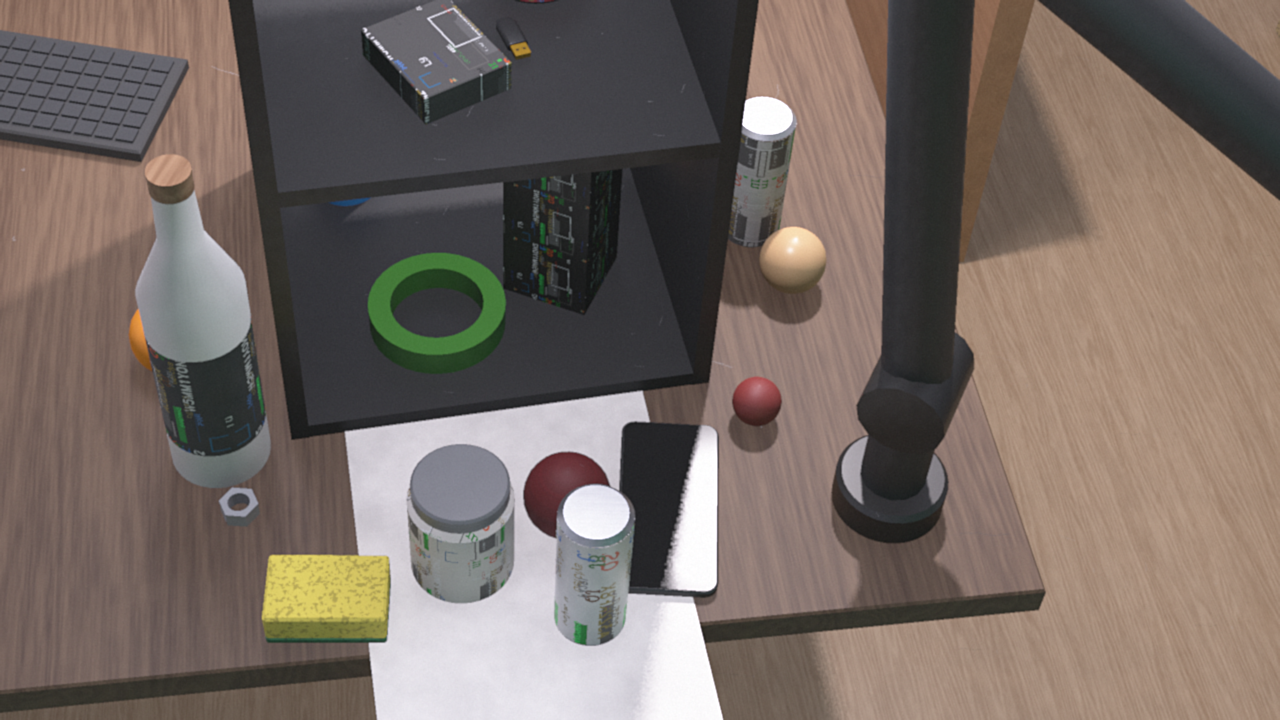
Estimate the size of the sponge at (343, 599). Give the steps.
True size ~ 8.9 cm
Edges: (264, 599), (389, 599)
Size in pixels = 389 - 264 = 125 px
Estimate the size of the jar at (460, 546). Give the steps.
True size ~ 12.0 cm
Edges: (460, 444), (460, 603)
Size in pixels = 603 - 444 = 159 px
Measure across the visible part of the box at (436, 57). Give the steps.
True size ~ 7.9 cm
Edges: (385, 80), (486, 37)
Size in pixels = sqrt((486 - 385)**2 + (80 - 37)**2) = 110 px
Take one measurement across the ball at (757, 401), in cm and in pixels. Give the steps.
True size ~ 3.9 cm
Edges: (732, 401), (781, 401)
Size in pixels = 781 - 732 = 49 px
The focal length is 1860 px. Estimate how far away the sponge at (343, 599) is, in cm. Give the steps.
Distance from the camera = focal length * true size / size in pixels = 1860 * 8.9 / 125 = 132.4 cm
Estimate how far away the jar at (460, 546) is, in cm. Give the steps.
Distance from the camera = focal length * true size / size in pixels = 1860 * 12.0 / 159 = 140.4 cm
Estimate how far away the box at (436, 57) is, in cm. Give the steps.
Distance from the camera = focal length * true size / size in pixels = 1860 * 7.9 / 110 = 133.6 cm
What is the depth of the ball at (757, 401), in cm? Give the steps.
Distance from the camera = focal length * true size / size in pixels = 1860 * 3.9 / 49 = 148.0 cm
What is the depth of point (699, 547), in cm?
140.9
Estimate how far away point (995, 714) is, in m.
2.145
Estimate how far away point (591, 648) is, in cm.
135.7
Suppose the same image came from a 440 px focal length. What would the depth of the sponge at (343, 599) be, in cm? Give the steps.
Distance from the camera = focal length * true size / size in pixels = 440 * 8.9 / 125 = 31.3 cm
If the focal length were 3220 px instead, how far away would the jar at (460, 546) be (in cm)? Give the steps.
Distance from the camera = focal length * true size / size in pixels = 3220 * 12.0 / 159 = 243.0 cm
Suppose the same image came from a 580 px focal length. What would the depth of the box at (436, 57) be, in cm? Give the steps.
Distance from the camera = focal length * true size / size in pixels = 580 * 7.9 / 110 = 41.7 cm
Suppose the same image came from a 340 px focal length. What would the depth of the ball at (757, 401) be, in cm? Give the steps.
Distance from the camera = focal length * true size / size in pixels = 340 * 3.9 / 49 = 27.1 cm
